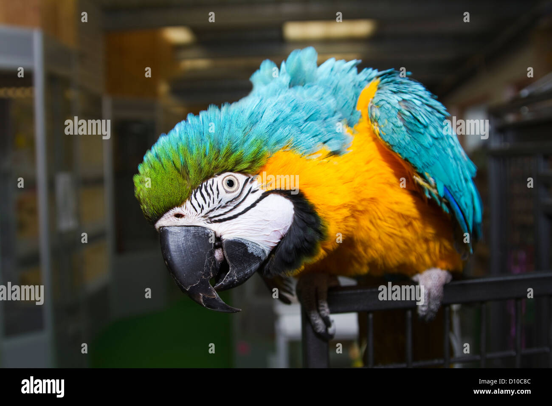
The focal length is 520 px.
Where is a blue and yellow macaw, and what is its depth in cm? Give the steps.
Position in the image: (314, 185)
Edges: (137, 196), (474, 174)
Size in pixels = sqrt((474 - 137)^2 + (196 - 174)^2) = 338 px
True size ≈ 31.0 cm
Distance = focal length * true size / size in pixels = 520 * 31.0 / 338 = 47.7 cm
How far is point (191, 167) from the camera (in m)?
0.43
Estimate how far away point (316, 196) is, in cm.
45.9
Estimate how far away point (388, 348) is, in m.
0.64
